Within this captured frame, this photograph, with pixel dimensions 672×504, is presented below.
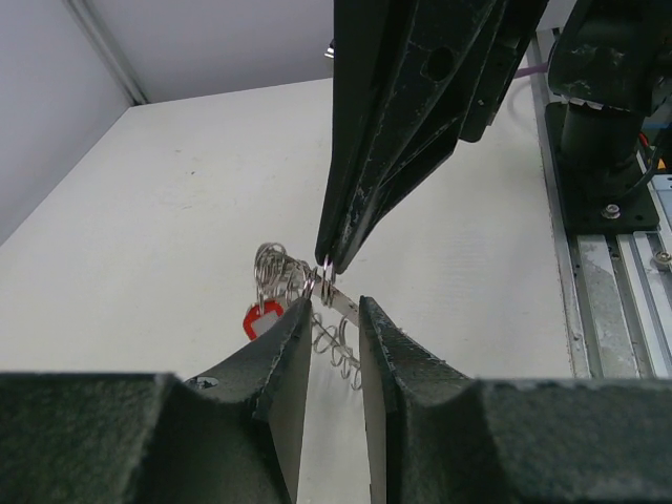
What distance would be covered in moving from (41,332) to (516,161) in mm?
539

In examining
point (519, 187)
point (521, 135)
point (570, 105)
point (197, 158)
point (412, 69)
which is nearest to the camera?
point (412, 69)

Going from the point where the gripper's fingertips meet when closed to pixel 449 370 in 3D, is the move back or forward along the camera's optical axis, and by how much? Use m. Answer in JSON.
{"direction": "back", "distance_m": 0.066}

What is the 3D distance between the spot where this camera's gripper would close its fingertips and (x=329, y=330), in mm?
209

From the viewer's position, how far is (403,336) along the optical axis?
0.345 ft

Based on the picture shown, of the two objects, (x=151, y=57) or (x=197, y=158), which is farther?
(x=151, y=57)

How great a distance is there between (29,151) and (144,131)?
17.0cm

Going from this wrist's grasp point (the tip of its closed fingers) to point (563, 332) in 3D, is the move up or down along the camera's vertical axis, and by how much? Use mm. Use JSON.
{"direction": "down", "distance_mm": 39}

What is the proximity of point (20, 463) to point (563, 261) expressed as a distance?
0.38m

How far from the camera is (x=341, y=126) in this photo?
0.454 feet

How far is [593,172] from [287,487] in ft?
1.36

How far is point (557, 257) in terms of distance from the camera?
35.0 centimetres

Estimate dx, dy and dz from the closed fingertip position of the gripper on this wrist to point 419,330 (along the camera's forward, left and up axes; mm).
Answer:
(184, -67, -42)

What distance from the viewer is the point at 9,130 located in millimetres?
606

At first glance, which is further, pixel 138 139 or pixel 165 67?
pixel 165 67

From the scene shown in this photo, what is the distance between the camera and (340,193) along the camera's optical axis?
0.479ft

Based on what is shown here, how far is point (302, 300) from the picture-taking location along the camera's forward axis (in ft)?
0.46

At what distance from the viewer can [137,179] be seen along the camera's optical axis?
60.0 centimetres

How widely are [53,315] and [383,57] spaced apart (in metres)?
0.48

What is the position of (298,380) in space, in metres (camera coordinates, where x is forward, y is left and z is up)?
(0.102, 0.009, -0.031)

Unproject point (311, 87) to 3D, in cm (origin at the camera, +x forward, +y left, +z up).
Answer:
(65.6, 4.0, 26.9)

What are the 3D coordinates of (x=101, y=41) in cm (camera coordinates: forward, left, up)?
(74.8, 43.2, 39.5)

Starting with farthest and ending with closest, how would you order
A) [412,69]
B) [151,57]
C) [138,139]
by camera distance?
[151,57]
[138,139]
[412,69]

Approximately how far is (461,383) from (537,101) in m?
0.52

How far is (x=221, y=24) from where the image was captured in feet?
2.27

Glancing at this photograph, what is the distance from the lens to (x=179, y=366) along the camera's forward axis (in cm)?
36.7
